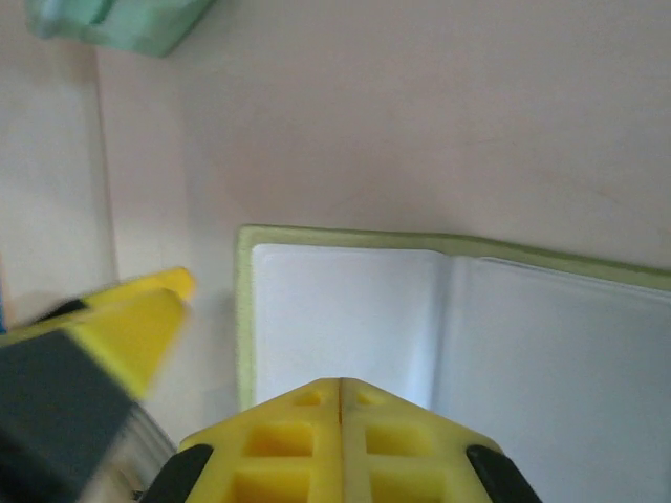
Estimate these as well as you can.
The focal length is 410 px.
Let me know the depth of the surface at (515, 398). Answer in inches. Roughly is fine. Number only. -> 5
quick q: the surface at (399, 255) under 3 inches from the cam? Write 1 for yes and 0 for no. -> 0
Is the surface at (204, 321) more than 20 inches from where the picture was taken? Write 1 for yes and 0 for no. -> 0
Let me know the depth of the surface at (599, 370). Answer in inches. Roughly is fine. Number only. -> 5
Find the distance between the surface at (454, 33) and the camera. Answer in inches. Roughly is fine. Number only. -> 5
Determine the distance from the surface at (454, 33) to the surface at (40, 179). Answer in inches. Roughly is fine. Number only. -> 23
